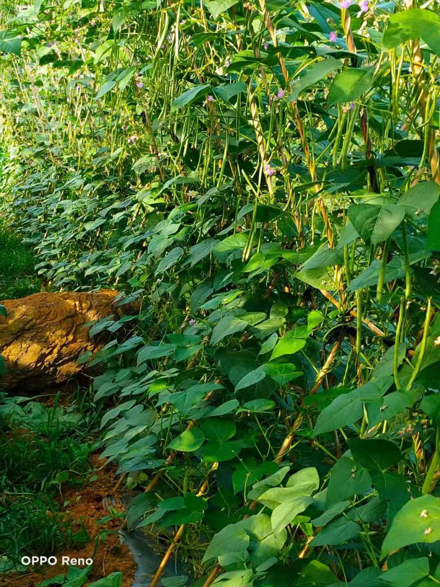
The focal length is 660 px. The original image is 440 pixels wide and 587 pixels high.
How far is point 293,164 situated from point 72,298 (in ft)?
4.59

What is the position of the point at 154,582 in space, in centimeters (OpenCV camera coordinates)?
(-14, 63, 145)

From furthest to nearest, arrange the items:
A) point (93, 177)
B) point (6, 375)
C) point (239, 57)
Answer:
point (93, 177)
point (6, 375)
point (239, 57)

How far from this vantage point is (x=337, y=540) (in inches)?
37.1

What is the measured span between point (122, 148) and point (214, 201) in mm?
1097

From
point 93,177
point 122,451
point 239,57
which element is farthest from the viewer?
point 93,177

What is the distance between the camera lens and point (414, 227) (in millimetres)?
1098

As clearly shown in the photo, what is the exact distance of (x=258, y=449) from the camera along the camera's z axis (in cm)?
128

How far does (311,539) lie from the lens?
3.56 ft

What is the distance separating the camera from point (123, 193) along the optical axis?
3.14m

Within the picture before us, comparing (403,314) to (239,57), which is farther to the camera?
(239,57)

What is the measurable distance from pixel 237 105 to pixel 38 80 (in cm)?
376

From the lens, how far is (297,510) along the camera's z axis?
1.03m

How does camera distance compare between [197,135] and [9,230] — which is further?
[9,230]

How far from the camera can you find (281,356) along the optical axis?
4.38 ft

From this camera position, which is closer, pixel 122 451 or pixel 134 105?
pixel 122 451

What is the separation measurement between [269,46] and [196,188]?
0.84 metres

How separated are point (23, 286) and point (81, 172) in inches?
29.9

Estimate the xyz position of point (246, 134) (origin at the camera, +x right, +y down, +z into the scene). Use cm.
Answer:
(6, -38, 159)

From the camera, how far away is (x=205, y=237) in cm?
187

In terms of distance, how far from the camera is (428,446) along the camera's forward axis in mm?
1089

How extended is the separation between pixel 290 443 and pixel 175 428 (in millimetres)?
433

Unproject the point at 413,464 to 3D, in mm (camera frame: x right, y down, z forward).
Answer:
(332, 293, 1134)
